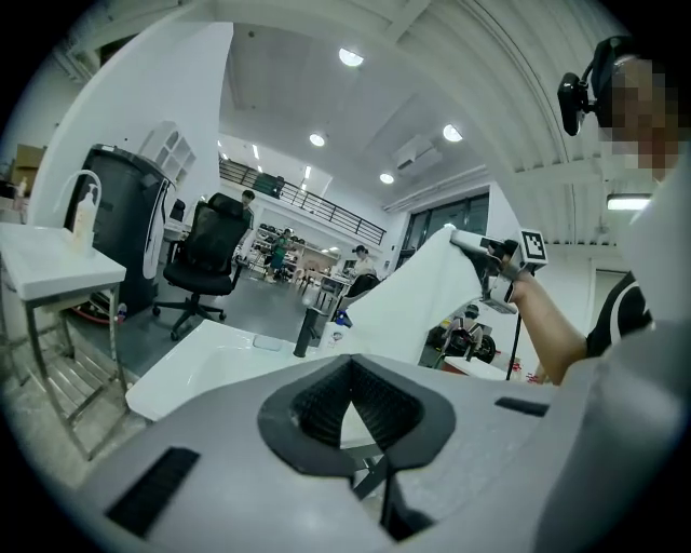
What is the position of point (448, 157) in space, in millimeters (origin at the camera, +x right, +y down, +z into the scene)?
(3129, -3589, 3934)

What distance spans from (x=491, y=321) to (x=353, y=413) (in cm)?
370.7

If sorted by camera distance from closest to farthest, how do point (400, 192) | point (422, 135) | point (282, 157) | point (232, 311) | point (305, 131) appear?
point (232, 311)
point (422, 135)
point (305, 131)
point (282, 157)
point (400, 192)

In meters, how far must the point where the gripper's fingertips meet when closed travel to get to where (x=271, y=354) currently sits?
0.487

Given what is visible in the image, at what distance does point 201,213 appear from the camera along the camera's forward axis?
114.6 cm

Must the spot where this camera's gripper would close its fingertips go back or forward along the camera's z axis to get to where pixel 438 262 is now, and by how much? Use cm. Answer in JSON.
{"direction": "forward", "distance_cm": 15.1}

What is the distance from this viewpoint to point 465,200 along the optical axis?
4.312m

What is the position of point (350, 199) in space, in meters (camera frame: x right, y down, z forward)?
(0.143, -3.159, 6.611)

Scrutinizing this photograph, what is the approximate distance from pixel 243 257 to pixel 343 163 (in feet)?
17.055

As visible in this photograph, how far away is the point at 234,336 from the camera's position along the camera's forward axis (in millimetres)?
468

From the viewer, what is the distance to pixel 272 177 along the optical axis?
5.487m

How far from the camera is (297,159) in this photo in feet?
18.118

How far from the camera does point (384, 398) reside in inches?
2.60

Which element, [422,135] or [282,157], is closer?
[422,135]

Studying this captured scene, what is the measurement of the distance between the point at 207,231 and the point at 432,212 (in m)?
6.595

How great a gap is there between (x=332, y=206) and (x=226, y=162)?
15.301 feet

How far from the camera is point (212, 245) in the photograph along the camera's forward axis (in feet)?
4.032

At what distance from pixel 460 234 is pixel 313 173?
7.214m

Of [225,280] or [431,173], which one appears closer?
[225,280]

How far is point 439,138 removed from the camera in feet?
11.732

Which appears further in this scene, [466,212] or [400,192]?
[400,192]

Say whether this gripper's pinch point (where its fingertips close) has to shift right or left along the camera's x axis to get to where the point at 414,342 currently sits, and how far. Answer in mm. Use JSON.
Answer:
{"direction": "right", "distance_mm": 99}

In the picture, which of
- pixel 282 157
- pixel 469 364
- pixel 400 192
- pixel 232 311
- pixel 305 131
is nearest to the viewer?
pixel 469 364

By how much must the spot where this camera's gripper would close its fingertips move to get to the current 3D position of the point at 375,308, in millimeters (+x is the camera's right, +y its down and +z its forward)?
(38, 4, 154)

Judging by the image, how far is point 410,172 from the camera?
16.715ft

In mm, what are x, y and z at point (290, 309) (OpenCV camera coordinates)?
(-961, 620, 2693)

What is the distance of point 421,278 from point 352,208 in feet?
22.861
